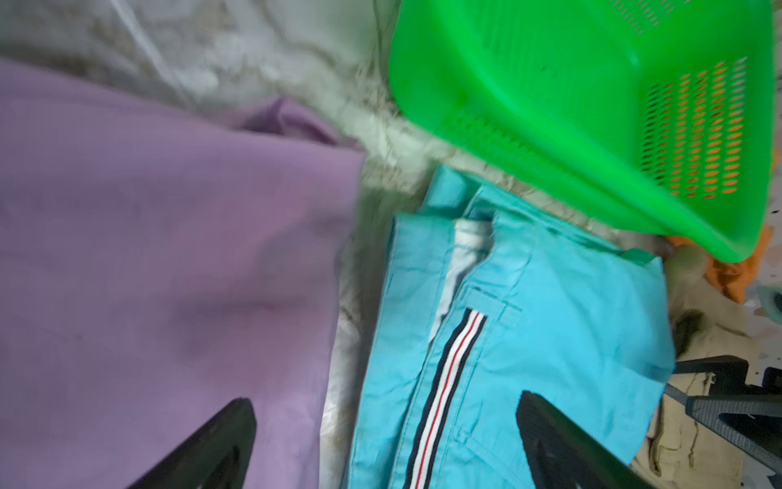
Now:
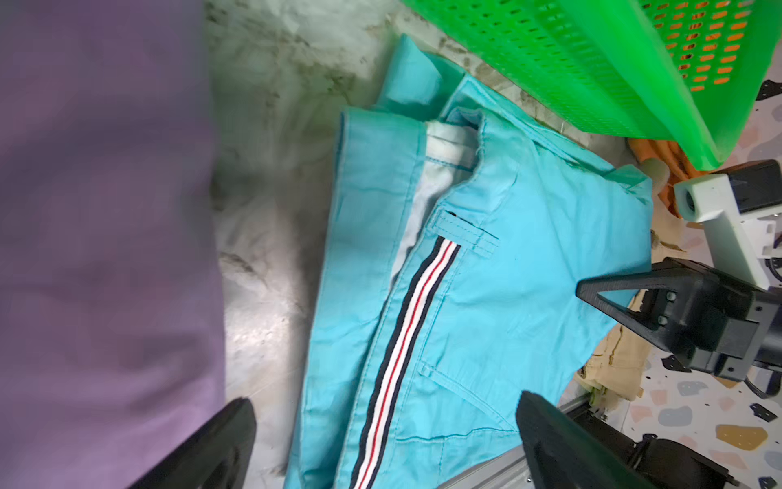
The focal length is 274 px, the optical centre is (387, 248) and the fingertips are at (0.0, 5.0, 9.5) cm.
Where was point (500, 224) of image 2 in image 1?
[521, 297]
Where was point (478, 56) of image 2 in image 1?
[509, 173]
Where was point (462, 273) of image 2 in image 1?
[490, 341]
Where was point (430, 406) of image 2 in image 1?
[467, 475]
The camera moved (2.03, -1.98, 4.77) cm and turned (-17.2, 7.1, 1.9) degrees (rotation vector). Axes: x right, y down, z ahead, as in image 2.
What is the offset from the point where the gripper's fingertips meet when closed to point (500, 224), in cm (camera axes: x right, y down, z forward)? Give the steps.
In image 1: (521, 297)
Lens distortion: small, but non-square pixels can throw off triangulation
Depth by eye: about 16.9 cm
Right of the camera = (x - centre x) * depth / focal length = (500 - 387) * 16.9 / 274 = 7.0 cm
Down from the camera = (y - centre y) * depth / focal length = (224 - 248) * 16.9 / 274 = -1.5 cm
Offset = (right, down, depth) - fingertips = (7.0, -1.5, 16.9) - (0.0, 5.0, 9.5) = (7.0, -6.5, 7.4) cm
Between the fingers? no
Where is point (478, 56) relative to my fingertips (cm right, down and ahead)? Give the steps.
In image 1: (509, 173)
Lens distortion: small, but non-square pixels can throw off triangulation
Depth by eye: about 16.9 cm
Right of the camera: about 5.6 cm
Down from the camera: about -11.1 cm
Offset = (right, down, depth) - fingertips = (5.6, -11.1, 16.9) - (0.0, 5.0, 9.5) = (5.6, -16.1, 7.4) cm
Between the fingers? no
